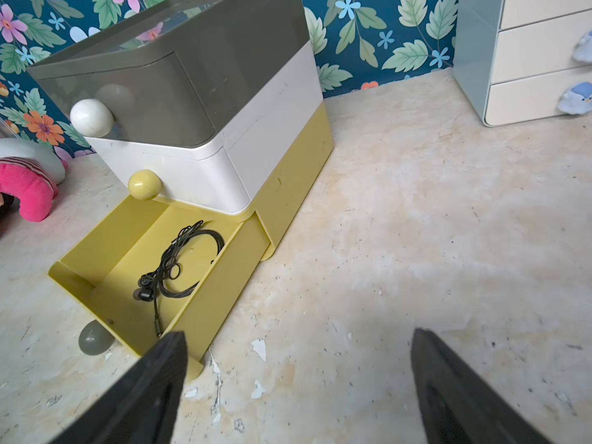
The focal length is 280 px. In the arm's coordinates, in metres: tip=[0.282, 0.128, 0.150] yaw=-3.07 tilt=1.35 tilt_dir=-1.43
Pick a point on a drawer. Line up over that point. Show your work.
Drawer: at (522, 103)
Where the gripper would land: (358, 443)
Offset right in the picture ≈ 0.241 m
Offset up in the picture ≈ 0.270 m
Picture right, in the arm's axes = (cos(yaw), sin(yaw)) = (cos(-3.07), sin(-3.07)) = (-0.997, -0.072)
Picture up, in the arm's axes = (-sin(yaw), cos(yaw)) = (0.072, -0.997)
Move = offset right × picture right + offset up × picture up = 0.241 × (-0.997, -0.072) + 0.270 × (0.072, -0.997) = (-0.221, -0.287) m
Target = tip + move = (0.282, 0.128) + (-0.221, -0.287) = (0.061, -0.159) m
Distance to move = √((-0.221)² + (-0.287)²) = 0.362 m
Lined up before moving (within 0.02 m)? 0.362 ≥ 0.02, so no
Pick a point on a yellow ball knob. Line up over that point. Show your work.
Yellow ball knob: at (144, 184)
Where the gripper would land: (358, 443)
Offset right in the picture ≈ -0.156 m
Offset up in the picture ≈ 0.164 m
Picture right, in the arm's axes = (cos(yaw), sin(yaw)) = (cos(-3.07), sin(-3.07)) = (-0.997, -0.072)
Picture up, in the arm's axes = (-sin(yaw), cos(yaw)) = (0.072, -0.997)
Move = offset right × picture right + offset up × picture up = -0.156 × (-0.997, -0.072) + 0.164 × (0.072, -0.997) = (0.167, -0.152) m
Target = tip + move = (0.282, 0.128) + (0.167, -0.152) = (0.449, -0.024) m
Distance to move = √(0.167² + (-0.152)²) = 0.226 m
Lined up before moving (within 0.02 m)? 0.226 ≥ 0.02, so no
